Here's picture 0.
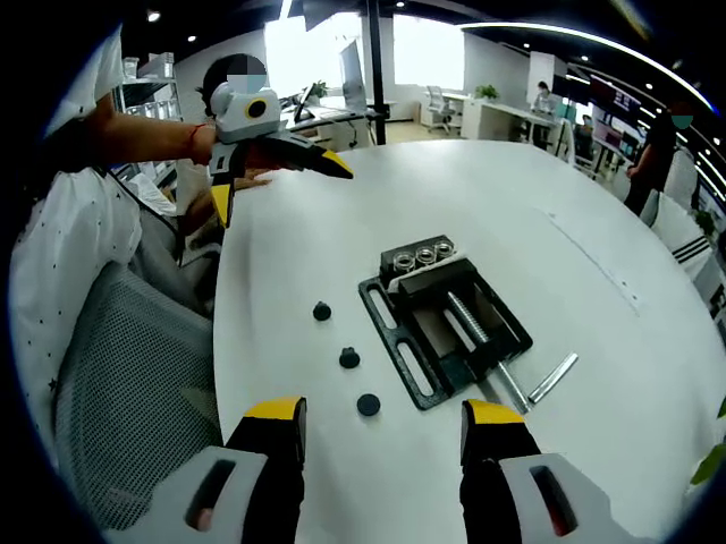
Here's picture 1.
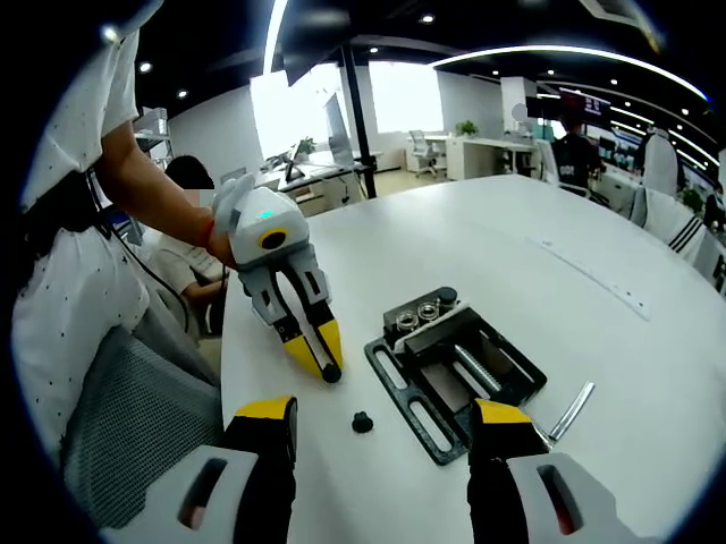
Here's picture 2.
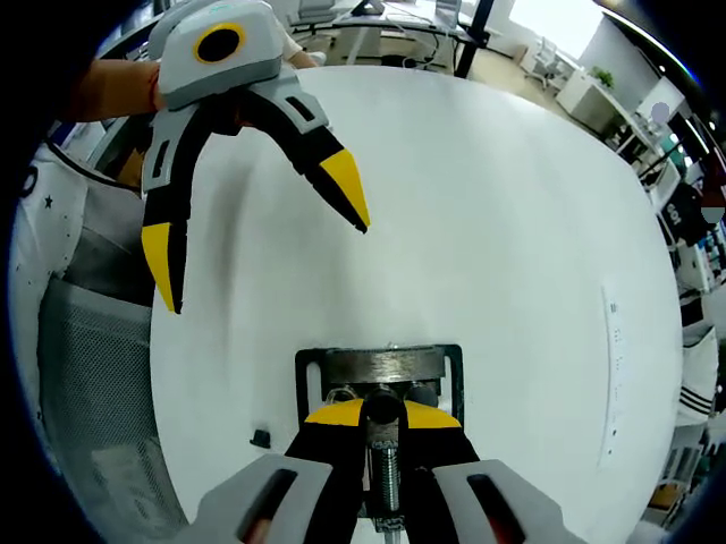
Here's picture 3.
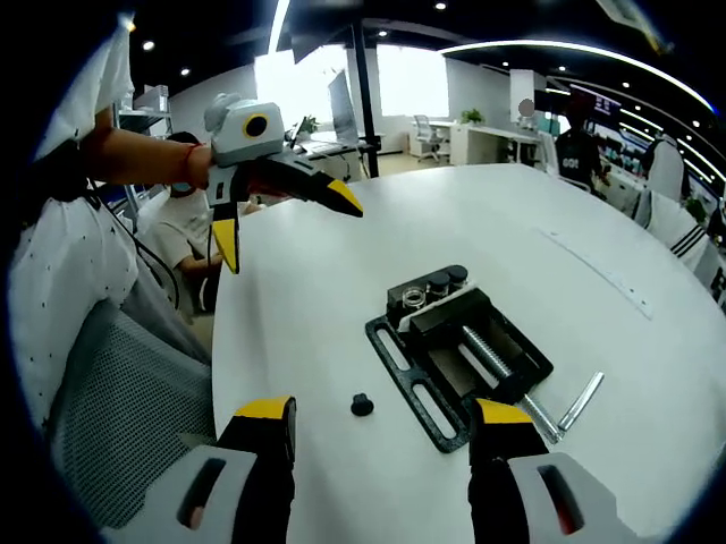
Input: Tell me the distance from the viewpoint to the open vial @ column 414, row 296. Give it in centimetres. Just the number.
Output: 21.2
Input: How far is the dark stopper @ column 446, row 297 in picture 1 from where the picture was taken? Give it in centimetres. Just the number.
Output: 22.1
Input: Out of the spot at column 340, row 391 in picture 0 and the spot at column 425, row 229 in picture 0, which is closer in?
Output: spot at column 340, row 391 in picture 0
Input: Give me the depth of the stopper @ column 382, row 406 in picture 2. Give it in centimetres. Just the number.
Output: 11.1
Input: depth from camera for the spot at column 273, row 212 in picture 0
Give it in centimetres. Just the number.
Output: 39.8
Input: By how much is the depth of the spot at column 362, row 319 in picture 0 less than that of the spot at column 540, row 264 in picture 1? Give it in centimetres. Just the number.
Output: 9.6
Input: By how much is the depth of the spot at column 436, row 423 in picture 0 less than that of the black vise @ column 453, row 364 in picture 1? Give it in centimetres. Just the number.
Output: 4.0
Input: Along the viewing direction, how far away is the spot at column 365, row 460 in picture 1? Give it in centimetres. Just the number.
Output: 16.1
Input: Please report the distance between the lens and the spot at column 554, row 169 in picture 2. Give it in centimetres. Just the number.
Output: 28.1
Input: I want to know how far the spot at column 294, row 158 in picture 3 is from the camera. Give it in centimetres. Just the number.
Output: 23.0
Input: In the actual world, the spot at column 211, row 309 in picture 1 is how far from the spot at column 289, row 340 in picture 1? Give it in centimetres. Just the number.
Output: 85.8
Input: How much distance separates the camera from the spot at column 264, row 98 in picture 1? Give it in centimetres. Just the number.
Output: 269.9
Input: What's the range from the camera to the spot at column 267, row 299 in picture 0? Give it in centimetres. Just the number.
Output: 26.3
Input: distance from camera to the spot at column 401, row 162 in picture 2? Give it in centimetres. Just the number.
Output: 24.7
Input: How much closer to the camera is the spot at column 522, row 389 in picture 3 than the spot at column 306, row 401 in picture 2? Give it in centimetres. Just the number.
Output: 3.4
